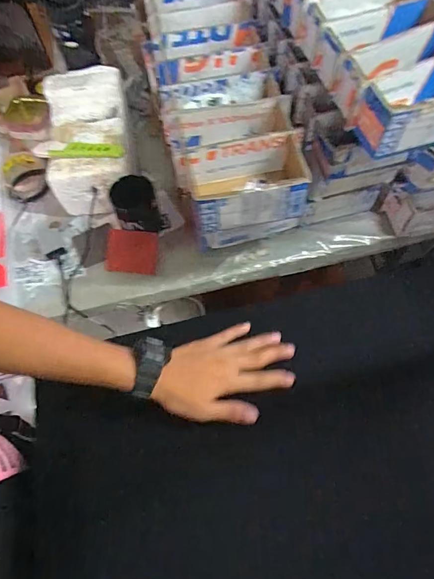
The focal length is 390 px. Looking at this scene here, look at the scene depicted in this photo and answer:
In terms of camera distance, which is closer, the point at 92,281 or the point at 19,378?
the point at 92,281

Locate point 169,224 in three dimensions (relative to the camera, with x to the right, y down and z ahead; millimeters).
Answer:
(-92, -127, 762)

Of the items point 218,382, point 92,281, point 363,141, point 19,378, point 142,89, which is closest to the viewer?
point 218,382

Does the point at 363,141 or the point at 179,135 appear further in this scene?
the point at 179,135

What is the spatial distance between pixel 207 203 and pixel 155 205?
265 mm

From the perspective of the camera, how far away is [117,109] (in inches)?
29.60

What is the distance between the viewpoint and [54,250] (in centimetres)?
72.1

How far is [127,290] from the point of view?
70.1 cm

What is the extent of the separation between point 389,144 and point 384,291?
0.245 metres

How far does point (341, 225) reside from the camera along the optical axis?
29.70 inches

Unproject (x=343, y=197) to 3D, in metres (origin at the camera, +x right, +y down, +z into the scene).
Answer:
(0.227, -0.165, 0.694)

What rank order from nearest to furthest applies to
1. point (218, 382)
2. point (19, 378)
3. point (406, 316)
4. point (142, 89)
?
1. point (218, 382)
2. point (406, 316)
3. point (19, 378)
4. point (142, 89)

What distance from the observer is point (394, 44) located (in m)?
0.490

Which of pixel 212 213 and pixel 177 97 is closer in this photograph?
pixel 212 213

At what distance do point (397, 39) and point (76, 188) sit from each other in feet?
1.819

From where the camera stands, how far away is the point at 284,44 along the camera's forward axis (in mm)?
641

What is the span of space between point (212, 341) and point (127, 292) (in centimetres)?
26.7

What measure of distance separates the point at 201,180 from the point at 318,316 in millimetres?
297

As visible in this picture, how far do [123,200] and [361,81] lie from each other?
1.477 feet

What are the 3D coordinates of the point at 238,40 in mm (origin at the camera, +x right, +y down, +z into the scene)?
(37, -419, 651)

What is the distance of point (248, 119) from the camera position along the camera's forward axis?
0.592m

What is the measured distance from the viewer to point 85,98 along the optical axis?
0.764m

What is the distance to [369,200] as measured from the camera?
2.354 ft
